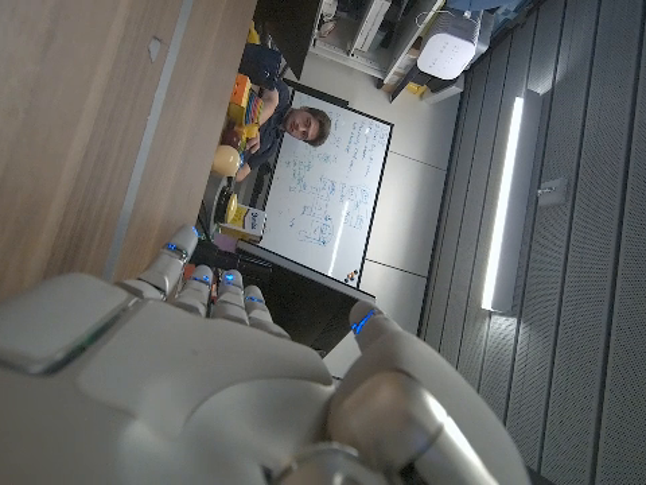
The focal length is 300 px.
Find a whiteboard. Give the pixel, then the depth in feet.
(327, 202), 6.8 feet
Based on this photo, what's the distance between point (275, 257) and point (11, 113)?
Around 2.0 feet.
